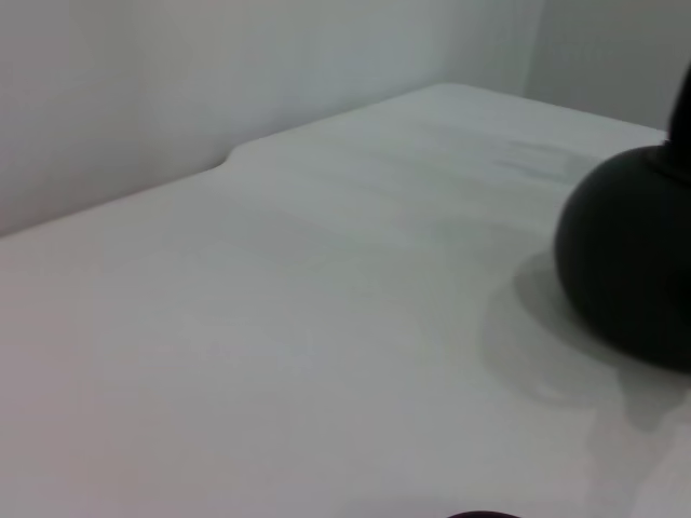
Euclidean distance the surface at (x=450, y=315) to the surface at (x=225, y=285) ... 12.1cm.
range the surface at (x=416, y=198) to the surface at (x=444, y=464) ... 26.1cm.
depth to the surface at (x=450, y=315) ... 34.5cm.
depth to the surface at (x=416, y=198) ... 48.1cm.
